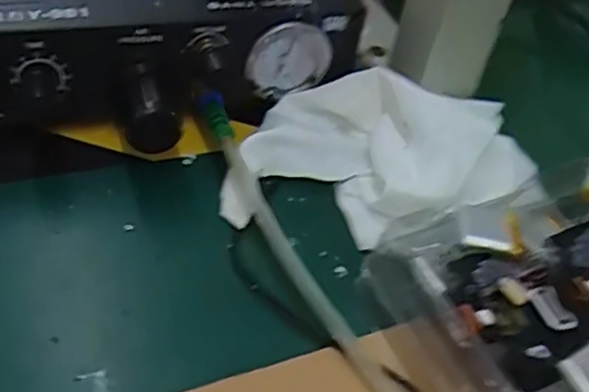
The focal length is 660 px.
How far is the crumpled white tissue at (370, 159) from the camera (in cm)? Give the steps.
Edges: (240, 145), (536, 169)
Physical size ≈ 14.6 cm
Apparent size = √((536 - 240)² + (169 - 145)²) = 297 px
Distance = focal length · physical size / apparent size = 660 · 14.6 / 297 = 32.4 cm
